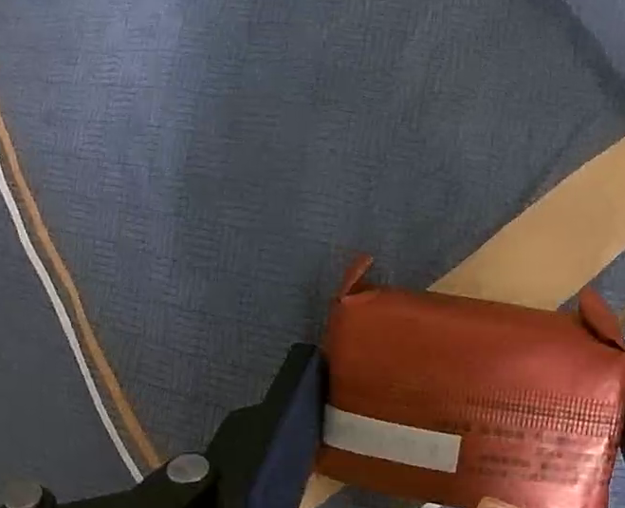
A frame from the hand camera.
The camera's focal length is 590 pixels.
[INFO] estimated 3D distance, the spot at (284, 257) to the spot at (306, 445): 0.063 m
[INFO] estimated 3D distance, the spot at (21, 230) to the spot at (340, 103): 0.108 m
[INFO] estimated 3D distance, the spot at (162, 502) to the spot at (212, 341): 0.082 m
